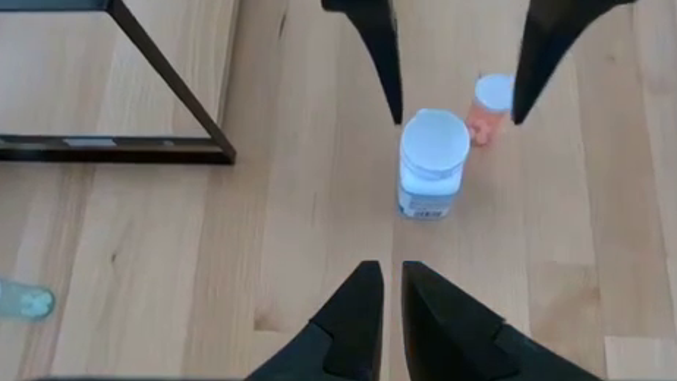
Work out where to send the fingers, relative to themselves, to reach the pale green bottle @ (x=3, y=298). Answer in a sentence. In the end effector's own frame, reaching the pale green bottle @ (x=3, y=298) takes a move of 22.5 cm to the left, 10.2 cm down and 15.8 cm forward.
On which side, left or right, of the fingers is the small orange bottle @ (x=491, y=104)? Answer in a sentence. The lateral correction needed for the small orange bottle @ (x=491, y=104) is to the right.
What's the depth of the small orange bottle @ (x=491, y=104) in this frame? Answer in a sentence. Relative to the camera, the small orange bottle @ (x=491, y=104) sits at a depth of 30.0 cm.
